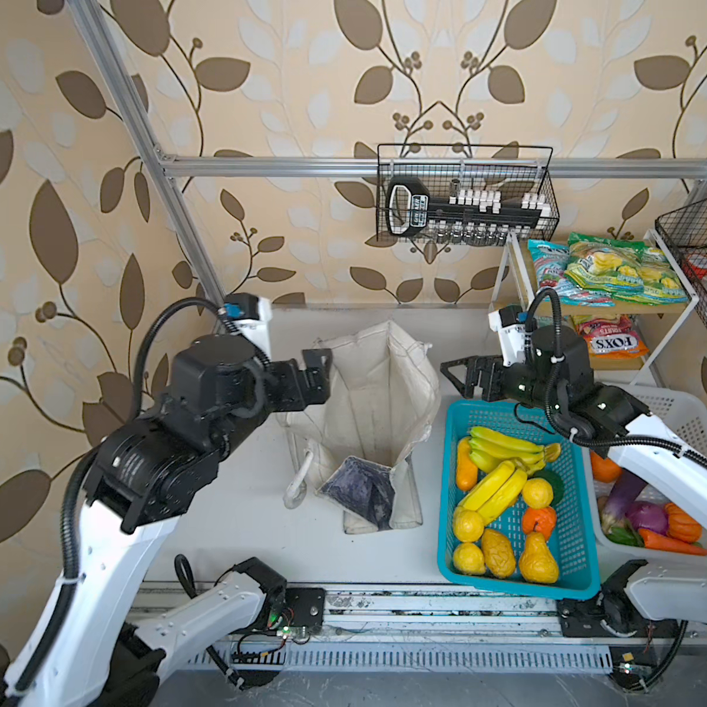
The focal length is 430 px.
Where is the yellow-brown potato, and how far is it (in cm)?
(498, 546), 77.9 cm
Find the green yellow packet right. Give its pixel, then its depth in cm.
(661, 283), 76.2 cm
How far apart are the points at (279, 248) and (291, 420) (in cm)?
52.1
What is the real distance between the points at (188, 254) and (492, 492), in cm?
91.8
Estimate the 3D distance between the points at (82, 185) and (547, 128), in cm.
87.6
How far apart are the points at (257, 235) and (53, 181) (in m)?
0.451
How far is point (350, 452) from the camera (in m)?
0.904
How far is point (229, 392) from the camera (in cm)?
39.7
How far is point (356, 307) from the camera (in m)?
1.231
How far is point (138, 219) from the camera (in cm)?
92.4
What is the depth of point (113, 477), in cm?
36.0
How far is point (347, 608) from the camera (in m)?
0.767
